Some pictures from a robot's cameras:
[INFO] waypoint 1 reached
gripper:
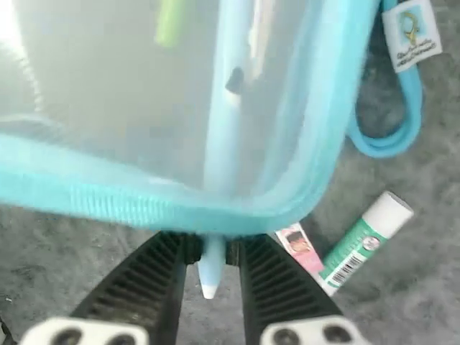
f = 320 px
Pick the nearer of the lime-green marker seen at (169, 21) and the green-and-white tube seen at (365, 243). The lime-green marker
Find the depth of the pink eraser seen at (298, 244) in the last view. Roughly 20.0 cm
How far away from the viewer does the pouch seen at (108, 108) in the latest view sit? Roughly 15.6 cm
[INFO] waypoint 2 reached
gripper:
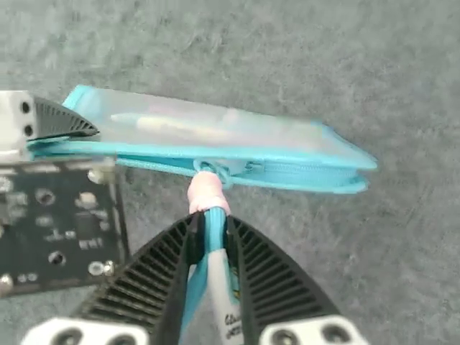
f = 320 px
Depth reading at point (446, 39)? Roughly 33.3 cm
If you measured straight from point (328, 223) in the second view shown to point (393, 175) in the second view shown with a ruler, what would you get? Roughly 8.2 cm
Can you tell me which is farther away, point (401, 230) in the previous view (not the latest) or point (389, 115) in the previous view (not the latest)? Point (401, 230) in the previous view (not the latest)
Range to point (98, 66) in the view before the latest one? Roughly 15.3 cm
